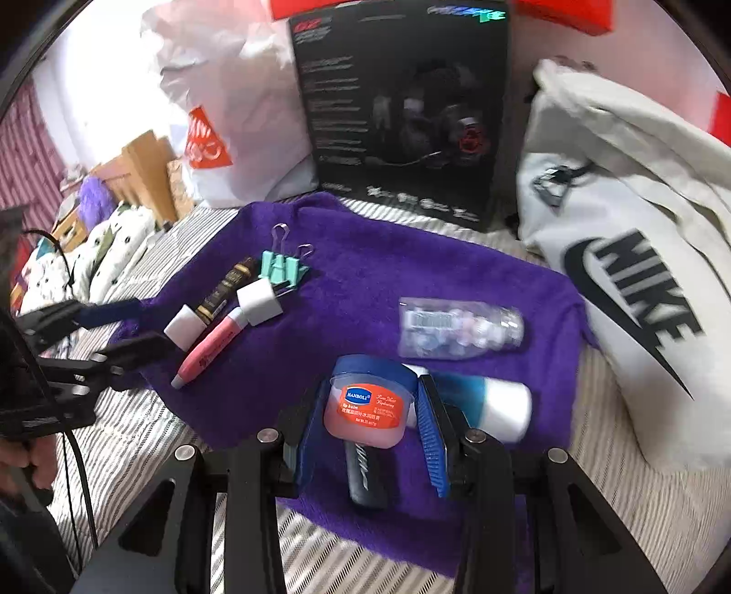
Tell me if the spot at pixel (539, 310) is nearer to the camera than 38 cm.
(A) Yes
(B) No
(A)
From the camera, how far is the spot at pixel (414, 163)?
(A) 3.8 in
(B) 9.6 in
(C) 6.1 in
(B)
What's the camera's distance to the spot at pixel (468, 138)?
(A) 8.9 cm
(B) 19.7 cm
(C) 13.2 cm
(B)
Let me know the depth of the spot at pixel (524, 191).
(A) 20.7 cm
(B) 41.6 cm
(A)
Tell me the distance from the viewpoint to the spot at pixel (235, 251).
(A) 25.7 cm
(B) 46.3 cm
(A)
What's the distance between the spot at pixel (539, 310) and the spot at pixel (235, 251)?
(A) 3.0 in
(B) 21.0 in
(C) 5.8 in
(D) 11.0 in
(D)
